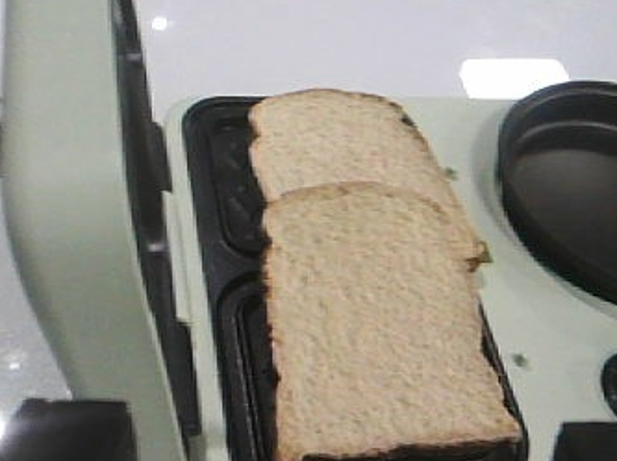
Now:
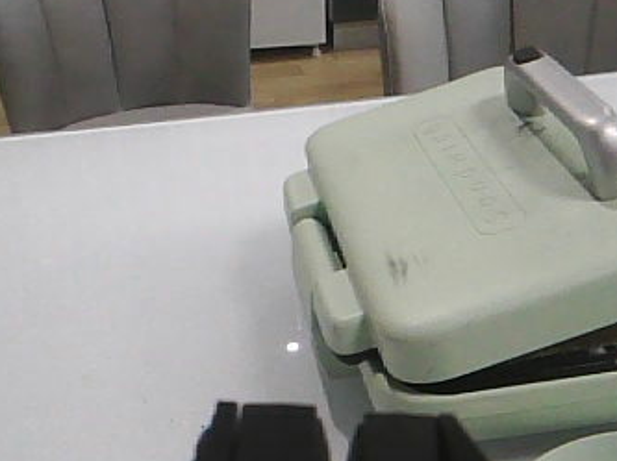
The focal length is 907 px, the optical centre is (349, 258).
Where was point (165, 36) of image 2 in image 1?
out of view
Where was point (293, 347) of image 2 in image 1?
hidden
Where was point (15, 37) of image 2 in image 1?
out of view
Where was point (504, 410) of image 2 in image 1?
out of view
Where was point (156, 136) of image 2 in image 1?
out of view
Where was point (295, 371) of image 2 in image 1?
hidden
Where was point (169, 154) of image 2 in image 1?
out of view
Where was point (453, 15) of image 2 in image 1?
out of view
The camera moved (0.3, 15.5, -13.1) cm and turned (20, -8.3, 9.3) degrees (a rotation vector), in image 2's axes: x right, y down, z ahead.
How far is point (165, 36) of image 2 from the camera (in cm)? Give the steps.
Match in image 1: out of view, so can't triangulate
Estimated depth ≈ 171.5 cm
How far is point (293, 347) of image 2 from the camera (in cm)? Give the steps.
Match in image 1: hidden, so can't triangulate
Estimated depth ≈ 57.7 cm
